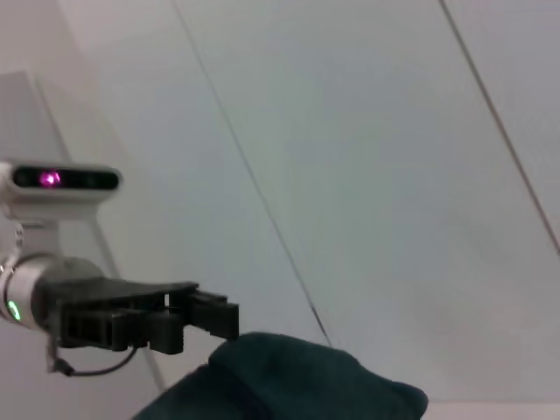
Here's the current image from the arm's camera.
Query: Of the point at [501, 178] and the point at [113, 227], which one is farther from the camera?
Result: The point at [113, 227]
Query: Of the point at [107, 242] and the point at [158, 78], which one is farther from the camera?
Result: The point at [107, 242]
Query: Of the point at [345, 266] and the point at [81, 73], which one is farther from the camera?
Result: The point at [81, 73]
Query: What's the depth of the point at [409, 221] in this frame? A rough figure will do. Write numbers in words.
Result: Five hundred sixty-three millimetres
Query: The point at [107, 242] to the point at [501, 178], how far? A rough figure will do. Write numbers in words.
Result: Nine hundred sixty-nine millimetres
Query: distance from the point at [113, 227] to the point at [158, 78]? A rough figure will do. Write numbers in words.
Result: Four hundred fifty-three millimetres
